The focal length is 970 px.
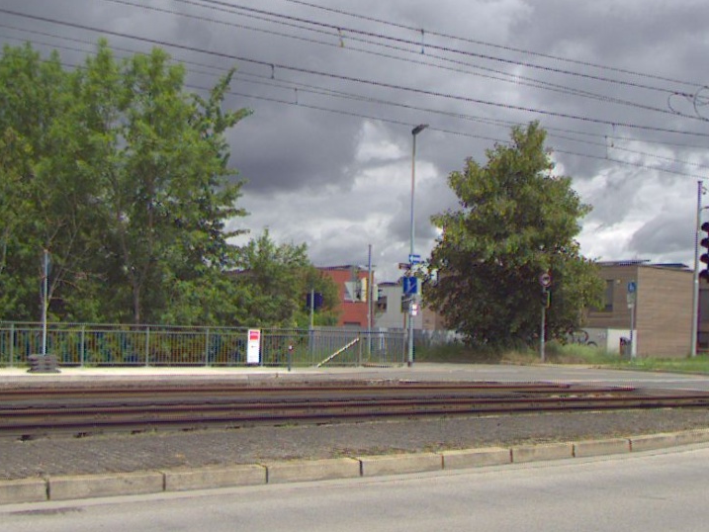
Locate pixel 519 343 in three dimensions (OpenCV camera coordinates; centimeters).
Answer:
(662, 309, 4095)

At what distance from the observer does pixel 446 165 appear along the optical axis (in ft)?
143

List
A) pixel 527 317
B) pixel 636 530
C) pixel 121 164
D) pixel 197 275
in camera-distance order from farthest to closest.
pixel 527 317 → pixel 197 275 → pixel 121 164 → pixel 636 530

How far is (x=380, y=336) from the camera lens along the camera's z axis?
45618mm

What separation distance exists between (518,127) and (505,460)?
32.3 m

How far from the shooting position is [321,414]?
1406cm

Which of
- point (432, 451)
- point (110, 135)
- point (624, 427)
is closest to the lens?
point (432, 451)

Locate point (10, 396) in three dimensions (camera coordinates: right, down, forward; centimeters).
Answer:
(-502, 181, 1363)

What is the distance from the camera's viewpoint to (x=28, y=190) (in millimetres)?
36998

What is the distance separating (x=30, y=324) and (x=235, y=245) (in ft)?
26.2

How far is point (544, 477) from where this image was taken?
33.1 ft

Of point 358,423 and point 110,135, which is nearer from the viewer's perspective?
point 358,423

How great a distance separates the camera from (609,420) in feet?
46.5

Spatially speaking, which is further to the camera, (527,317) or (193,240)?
(527,317)

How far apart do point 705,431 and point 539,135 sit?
29.3 meters

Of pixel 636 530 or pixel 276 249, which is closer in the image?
pixel 636 530

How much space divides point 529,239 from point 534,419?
28.0 m

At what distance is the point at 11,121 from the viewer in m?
34.1

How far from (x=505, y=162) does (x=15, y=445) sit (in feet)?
111

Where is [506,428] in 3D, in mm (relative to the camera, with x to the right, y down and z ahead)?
(1888, 1993, 12610)

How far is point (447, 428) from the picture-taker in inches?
489

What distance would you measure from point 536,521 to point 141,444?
4274 mm

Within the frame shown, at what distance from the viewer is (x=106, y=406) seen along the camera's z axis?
13512mm
